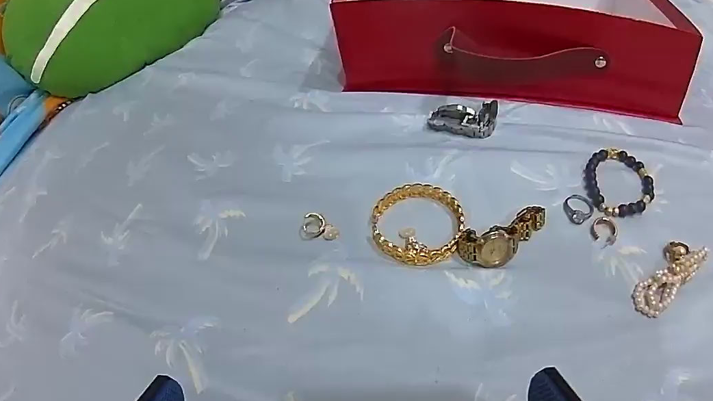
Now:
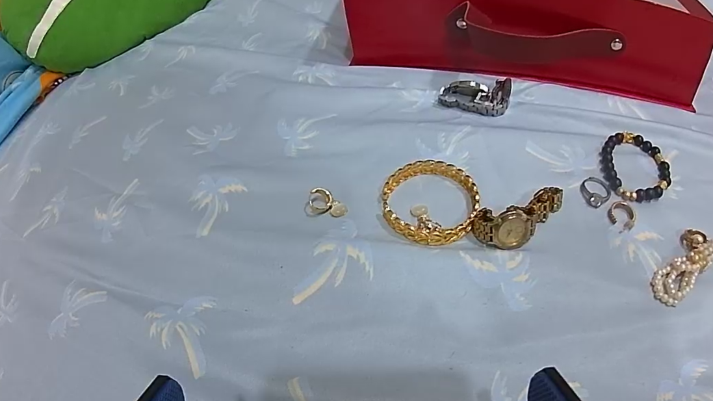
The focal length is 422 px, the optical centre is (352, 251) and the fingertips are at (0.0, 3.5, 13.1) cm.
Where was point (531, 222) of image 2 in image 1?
[513, 241]
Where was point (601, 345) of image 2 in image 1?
[584, 357]
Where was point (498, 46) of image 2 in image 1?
[484, 69]
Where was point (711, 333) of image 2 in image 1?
[694, 343]
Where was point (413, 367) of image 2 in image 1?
[401, 382]
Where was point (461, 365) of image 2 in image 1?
[447, 378]
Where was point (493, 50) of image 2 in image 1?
[479, 72]
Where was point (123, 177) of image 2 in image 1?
[127, 202]
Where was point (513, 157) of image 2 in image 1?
[499, 178]
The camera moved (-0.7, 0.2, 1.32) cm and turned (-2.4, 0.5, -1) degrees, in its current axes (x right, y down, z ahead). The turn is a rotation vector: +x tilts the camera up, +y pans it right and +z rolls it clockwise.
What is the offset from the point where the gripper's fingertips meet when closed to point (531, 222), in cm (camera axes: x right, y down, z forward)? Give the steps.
Same point in image 1: (513, 241)
Lens distortion: too large to triangulate
Depth: about 20.9 cm
Right of the camera: about 9.4 cm
Down from the camera: about -1.5 cm
Offset = (right, down, depth) - fingertips = (9.4, -1.5, 20.9) - (0.0, 3.5, 13.1) = (9.4, -5.0, 7.8) cm
Between the fingers? no
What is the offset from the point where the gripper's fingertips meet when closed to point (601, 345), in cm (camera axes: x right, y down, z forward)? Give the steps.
Same point in image 1: (584, 357)
Lens distortion: too large to triangulate
Depth: about 17.3 cm
Right of the camera: about 11.9 cm
Down from the camera: about 4.5 cm
Offset = (right, down, depth) - fingertips = (11.9, 4.5, 17.3) - (0.0, 3.5, 13.1) = (11.9, 1.0, 4.2) cm
Between the fingers? no
